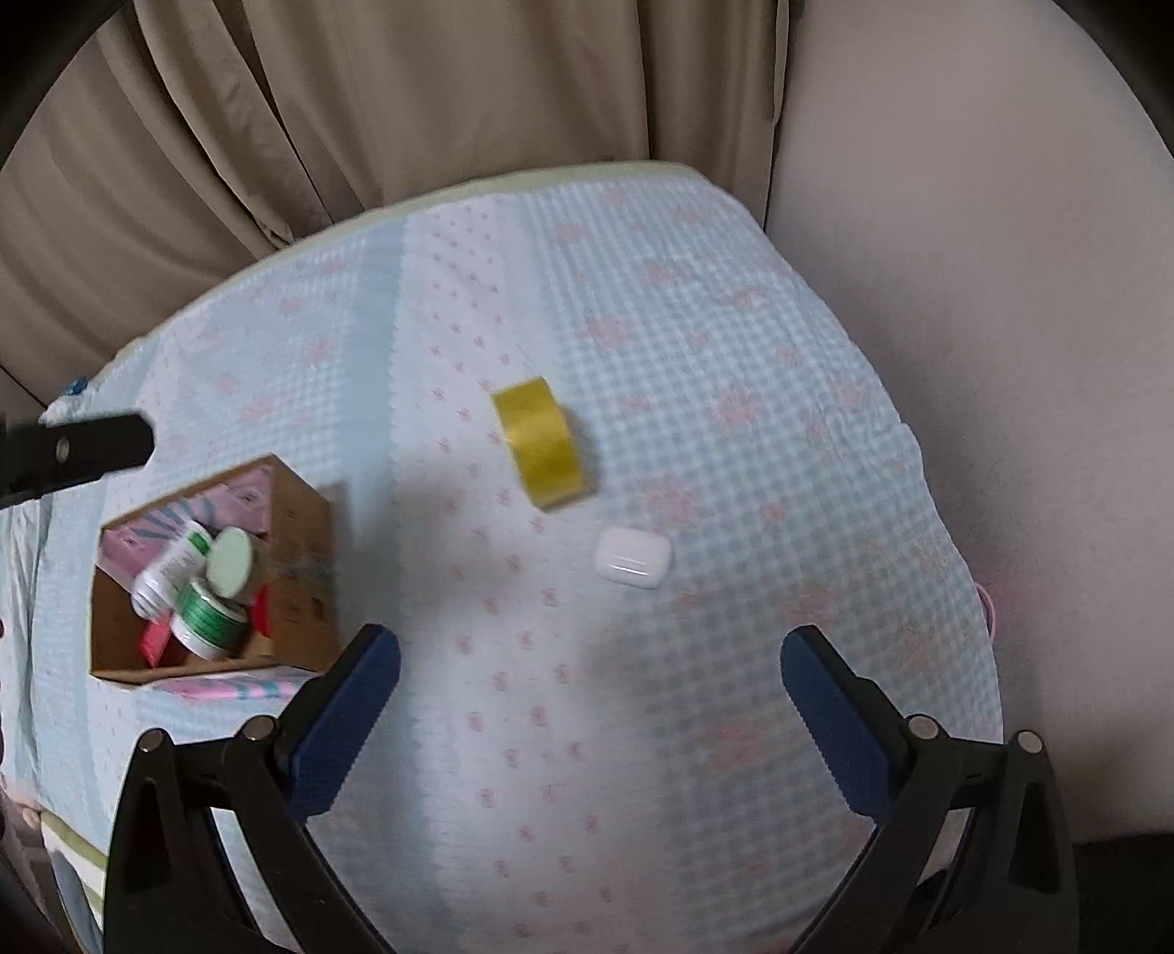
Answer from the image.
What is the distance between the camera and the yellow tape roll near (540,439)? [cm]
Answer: 30.0 cm or so.
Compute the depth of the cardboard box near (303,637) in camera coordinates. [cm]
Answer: Depth: 26.9 cm.
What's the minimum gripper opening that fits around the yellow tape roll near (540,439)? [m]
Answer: About 0.041 m across.
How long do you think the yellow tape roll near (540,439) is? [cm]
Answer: Approximately 9.1 cm.
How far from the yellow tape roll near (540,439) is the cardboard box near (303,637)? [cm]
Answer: Roughly 22.7 cm.
